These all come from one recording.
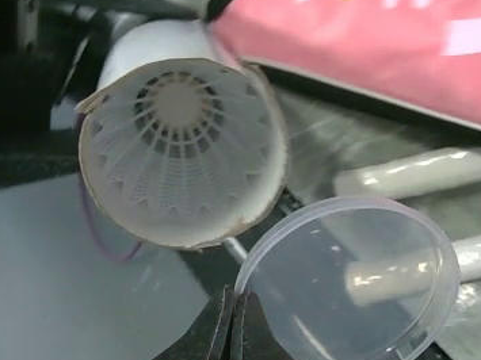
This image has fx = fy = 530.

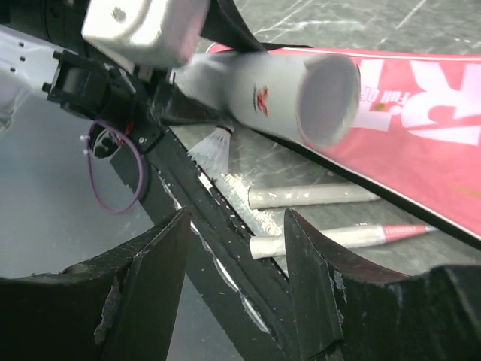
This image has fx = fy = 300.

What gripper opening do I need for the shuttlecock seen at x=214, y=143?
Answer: approx. 6.1 centimetres
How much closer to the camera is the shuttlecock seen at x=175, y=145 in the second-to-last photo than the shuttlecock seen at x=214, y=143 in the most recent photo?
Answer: 27.7 centimetres
